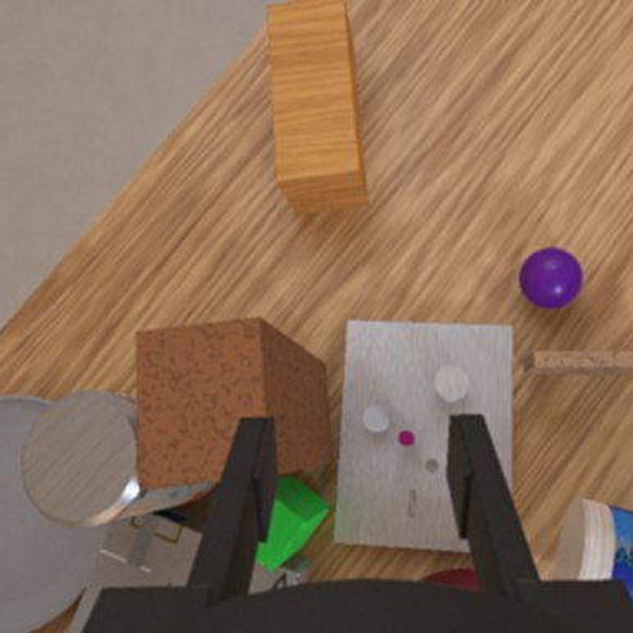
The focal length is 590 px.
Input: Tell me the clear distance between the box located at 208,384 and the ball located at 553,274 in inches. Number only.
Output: 5.5
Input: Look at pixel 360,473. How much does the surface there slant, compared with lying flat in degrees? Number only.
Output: 0
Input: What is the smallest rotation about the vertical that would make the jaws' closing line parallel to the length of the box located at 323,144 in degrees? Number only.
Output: 86
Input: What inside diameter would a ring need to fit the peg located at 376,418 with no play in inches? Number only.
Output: 0.6
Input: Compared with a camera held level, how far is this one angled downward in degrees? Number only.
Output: 74
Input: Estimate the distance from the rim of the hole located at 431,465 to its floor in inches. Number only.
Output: 0.2
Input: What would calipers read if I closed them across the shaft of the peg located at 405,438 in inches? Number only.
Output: 0.4
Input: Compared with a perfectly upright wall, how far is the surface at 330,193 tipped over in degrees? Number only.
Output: 0
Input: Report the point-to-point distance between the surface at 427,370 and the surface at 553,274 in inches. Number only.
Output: 3.9
